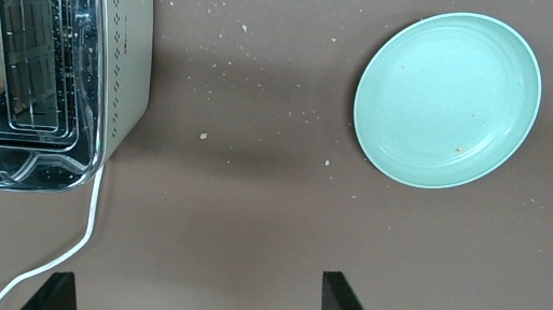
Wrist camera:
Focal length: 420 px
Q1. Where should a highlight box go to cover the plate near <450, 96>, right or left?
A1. Right

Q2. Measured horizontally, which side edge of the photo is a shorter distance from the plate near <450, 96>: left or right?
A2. Right

